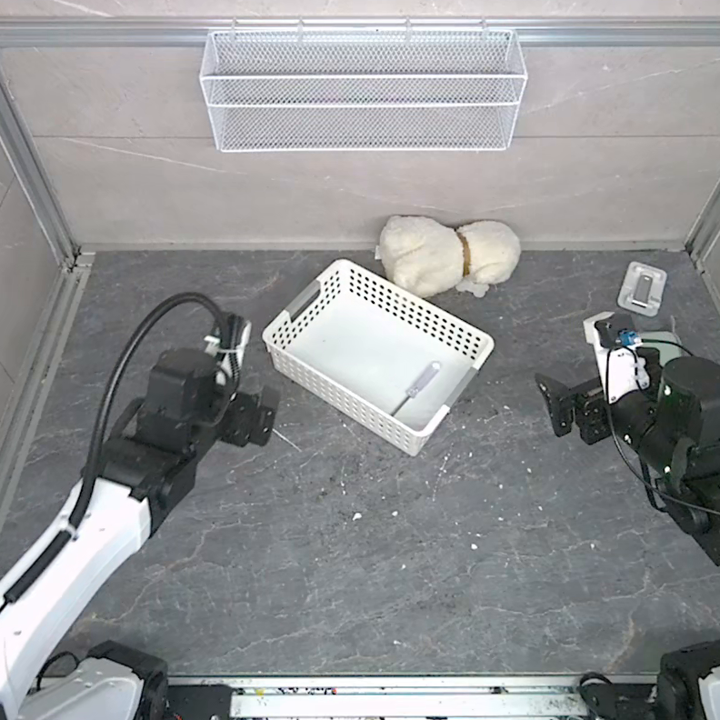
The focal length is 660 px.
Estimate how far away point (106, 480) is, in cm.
56.2
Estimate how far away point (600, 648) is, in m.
0.804
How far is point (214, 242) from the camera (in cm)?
126.6
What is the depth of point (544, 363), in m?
1.072
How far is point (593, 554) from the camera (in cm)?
87.9
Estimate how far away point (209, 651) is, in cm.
80.3
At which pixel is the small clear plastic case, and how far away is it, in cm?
(644, 283), 116.2 cm
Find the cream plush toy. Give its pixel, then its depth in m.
(426, 256), 1.088 m
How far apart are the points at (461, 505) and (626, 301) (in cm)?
48.0
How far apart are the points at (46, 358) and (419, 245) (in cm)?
65.0
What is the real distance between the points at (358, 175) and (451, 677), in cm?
76.9
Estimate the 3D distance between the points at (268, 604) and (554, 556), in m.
0.378
